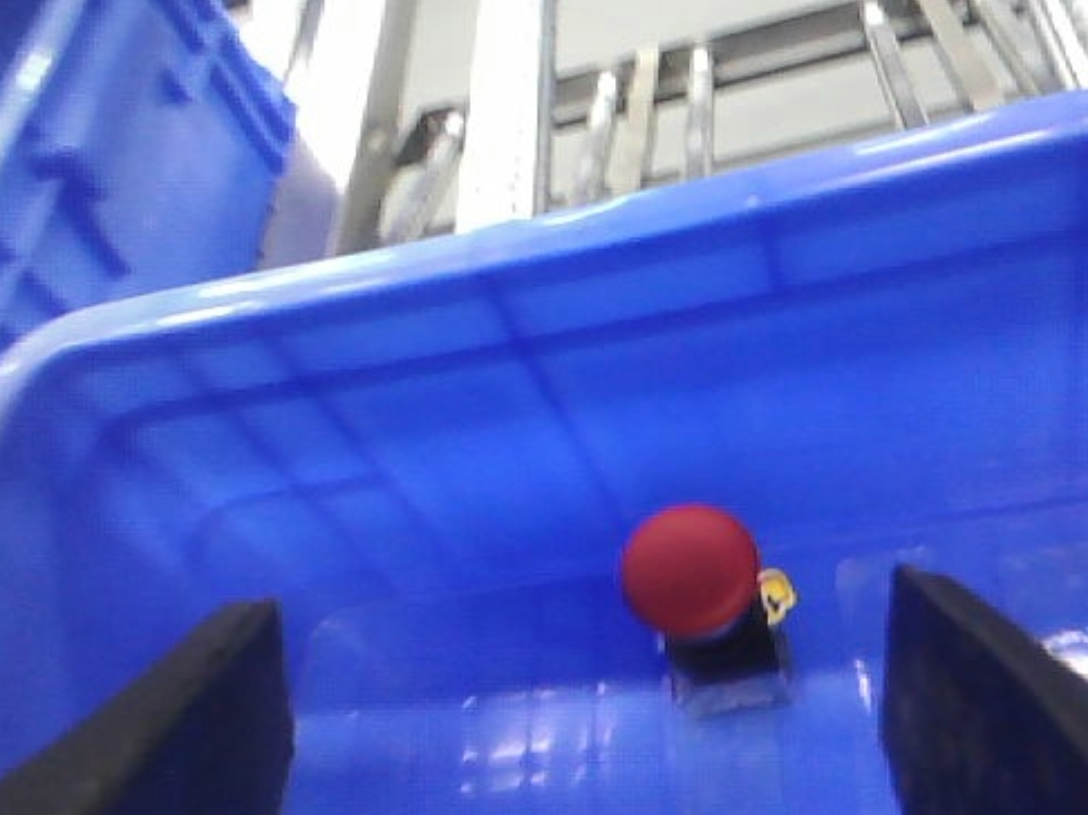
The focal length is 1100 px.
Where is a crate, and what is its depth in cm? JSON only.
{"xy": [974, 348], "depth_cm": 29.3}
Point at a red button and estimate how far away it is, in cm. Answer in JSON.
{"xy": [690, 560], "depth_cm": 29.8}
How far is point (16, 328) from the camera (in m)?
0.384
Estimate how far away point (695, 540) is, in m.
0.300
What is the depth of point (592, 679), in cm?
36.9
